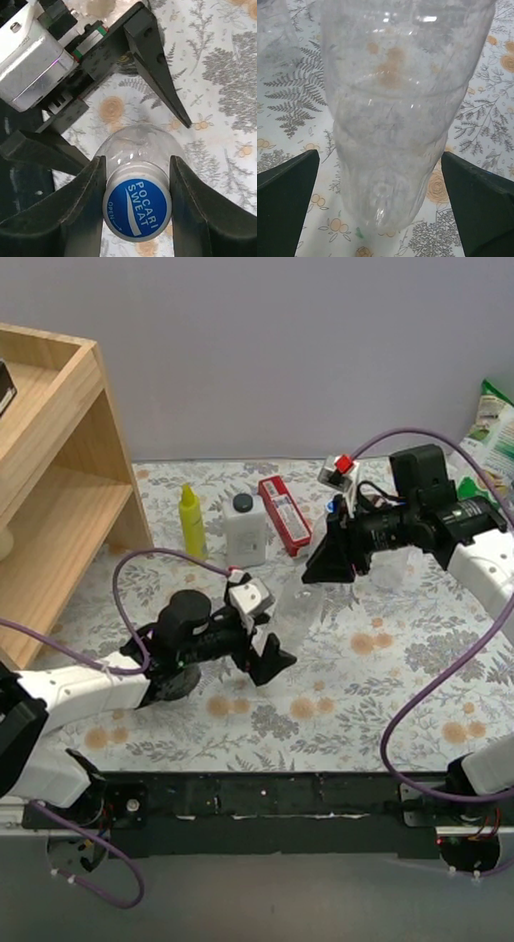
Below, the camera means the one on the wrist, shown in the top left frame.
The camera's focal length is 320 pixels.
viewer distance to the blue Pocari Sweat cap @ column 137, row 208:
0.127 metres.
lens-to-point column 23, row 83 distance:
0.163 metres.
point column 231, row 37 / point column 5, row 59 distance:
0.325 metres.
